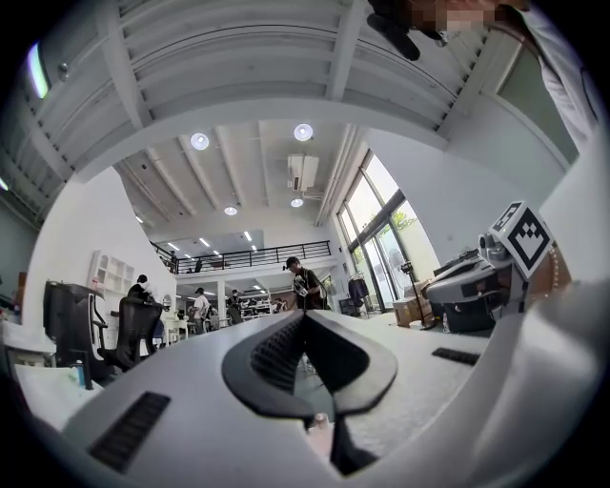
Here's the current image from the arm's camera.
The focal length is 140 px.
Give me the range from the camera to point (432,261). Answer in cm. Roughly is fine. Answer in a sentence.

Point (432,261) is at a depth of 238 centimetres.

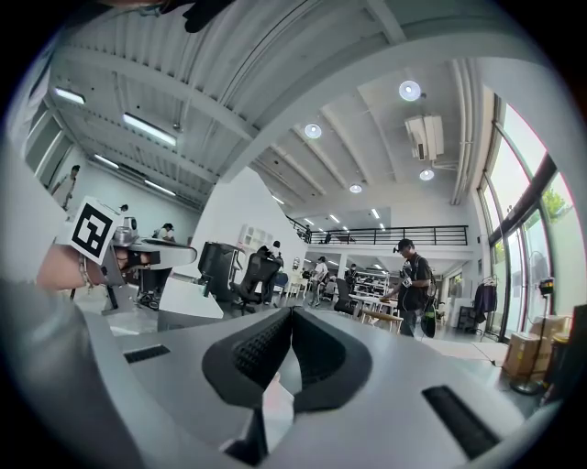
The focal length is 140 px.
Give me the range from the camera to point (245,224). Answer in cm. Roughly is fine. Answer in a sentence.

Point (245,224) is at a depth of 378 centimetres.

